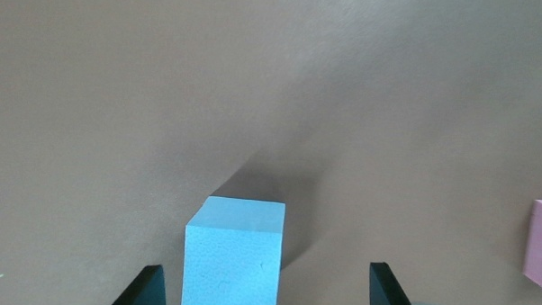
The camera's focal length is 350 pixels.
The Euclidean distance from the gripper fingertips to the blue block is five centimetres.
